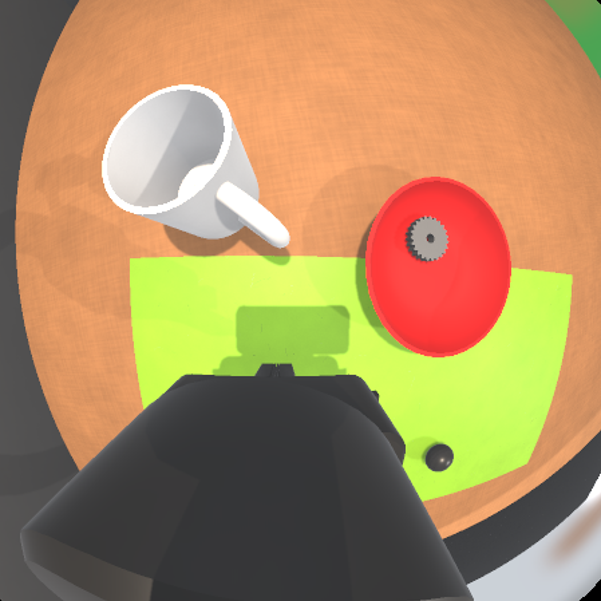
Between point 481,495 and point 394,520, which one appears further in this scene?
point 481,495

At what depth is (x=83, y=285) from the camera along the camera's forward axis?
0.594 feet

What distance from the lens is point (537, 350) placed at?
0.658 feet

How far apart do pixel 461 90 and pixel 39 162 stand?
0.466m

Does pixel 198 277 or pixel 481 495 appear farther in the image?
pixel 481 495

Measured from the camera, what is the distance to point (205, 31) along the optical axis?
0.155m

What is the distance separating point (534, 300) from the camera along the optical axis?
0.638 ft

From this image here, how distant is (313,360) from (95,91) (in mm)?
357

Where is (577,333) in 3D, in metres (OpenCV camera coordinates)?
(0.358, 0.047, 0.203)

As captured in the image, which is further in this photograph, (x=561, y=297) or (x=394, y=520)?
(x=561, y=297)

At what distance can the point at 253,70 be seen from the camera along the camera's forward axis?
16.5 centimetres

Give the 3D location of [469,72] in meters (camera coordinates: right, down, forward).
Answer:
(0.188, -0.243, 0.166)

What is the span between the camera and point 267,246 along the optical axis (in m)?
0.183

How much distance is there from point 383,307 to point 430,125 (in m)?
0.167

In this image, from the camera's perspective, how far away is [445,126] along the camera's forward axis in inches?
6.87

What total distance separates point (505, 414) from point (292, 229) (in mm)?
289

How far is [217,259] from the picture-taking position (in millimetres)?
182
